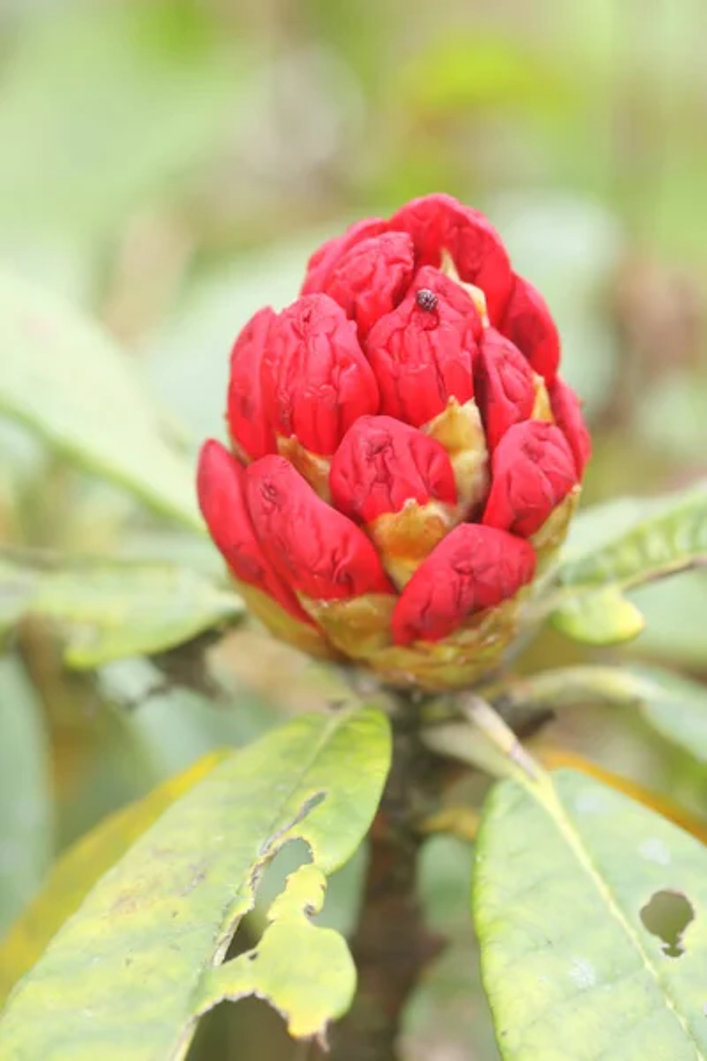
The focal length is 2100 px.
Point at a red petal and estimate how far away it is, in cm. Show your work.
Pixel: (237, 526)
Edge pixels: (202, 446), (303, 621)
Apparent span = √((303 - 202)² + (621 - 446)²) = 202 px
Real span ≈ 2.9 cm
Distance = focal length × real span / apparent span = 2100 × 2.9 / 202 = 30.1 cm
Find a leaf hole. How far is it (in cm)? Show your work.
Pixel: (267, 895)
Edge pixels: (228, 961), (299, 840)
Apparent span = √((299 - 228)² + (961 - 840)²) = 140 px
Real span ≈ 2.4 cm
Distance = focal length × real span / apparent span = 2100 × 2.4 / 140 = 36.0 cm
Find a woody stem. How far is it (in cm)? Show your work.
Pixel: (389, 902)
Edge pixels: (372, 1058), (414, 704)
Apparent span = √((414 - 372)² + (1058 - 704)²) = 356 px
Real span ≈ 5.6 cm
Distance = focal length × real span / apparent span = 2100 × 5.6 / 356 = 33.0 cm
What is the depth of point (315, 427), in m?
0.28
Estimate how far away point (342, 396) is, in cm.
28.2
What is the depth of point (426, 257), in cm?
29.7
